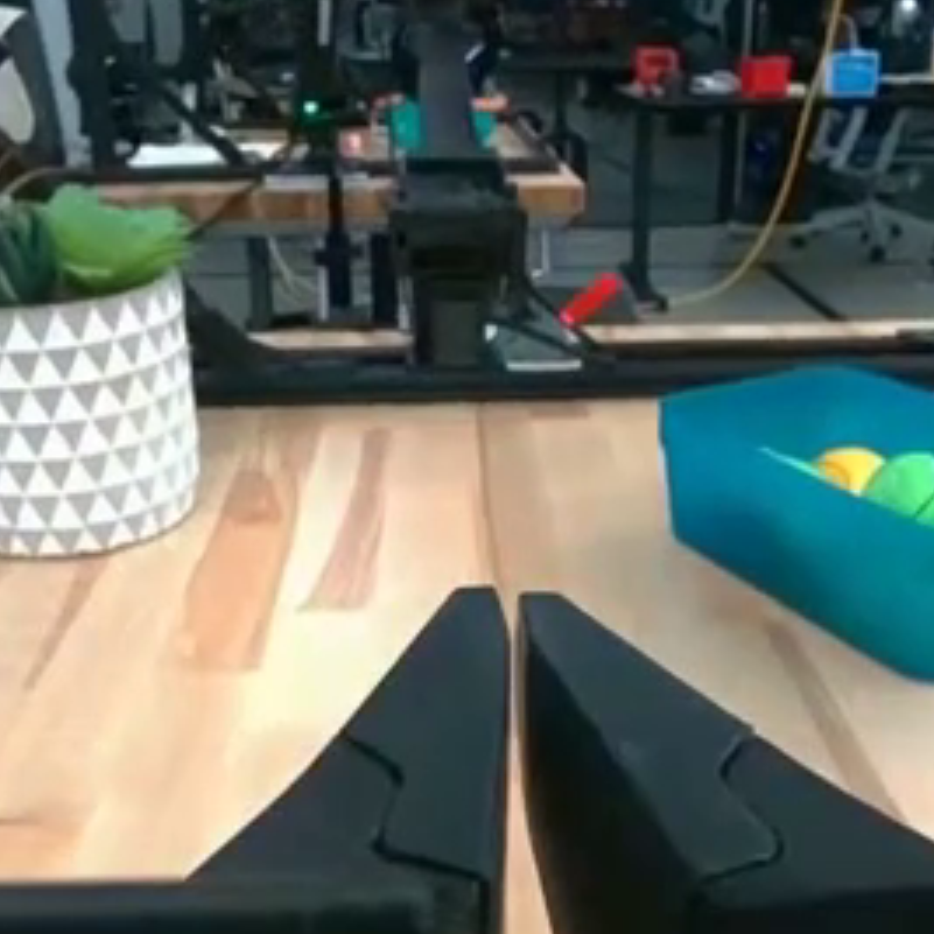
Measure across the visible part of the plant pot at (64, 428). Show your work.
Physical span ≈ 12.0 cm
Edge pixels: (52, 306), (59, 554)
Apparent span = √((59 − 52)² + (554 − 306)²) = 248 px
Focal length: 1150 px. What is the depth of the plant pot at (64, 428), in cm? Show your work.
Depth = focal length × physical span / apparent span = 1150 × 12.0 / 248 = 55.6 cm
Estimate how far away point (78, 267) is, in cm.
52.6
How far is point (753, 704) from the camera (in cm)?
42.3
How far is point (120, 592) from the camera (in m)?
0.517
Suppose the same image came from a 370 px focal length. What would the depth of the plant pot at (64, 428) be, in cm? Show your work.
Depth = focal length × physical span / apparent span = 370 × 12.0 / 248 = 17.9 cm
